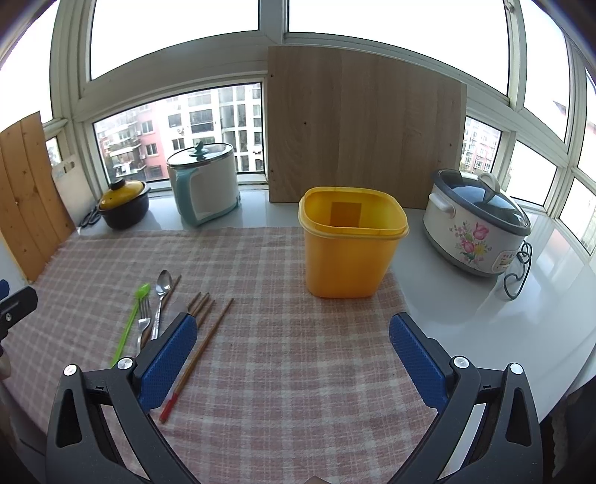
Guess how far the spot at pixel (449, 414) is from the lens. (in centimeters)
4 centimeters
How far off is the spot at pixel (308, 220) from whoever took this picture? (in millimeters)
269 millimeters
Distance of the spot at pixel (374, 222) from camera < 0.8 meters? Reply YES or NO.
YES
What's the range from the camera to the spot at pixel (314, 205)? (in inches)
14 inches
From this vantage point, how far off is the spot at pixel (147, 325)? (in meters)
0.30 meters
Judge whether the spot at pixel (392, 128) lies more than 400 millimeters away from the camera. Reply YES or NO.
YES
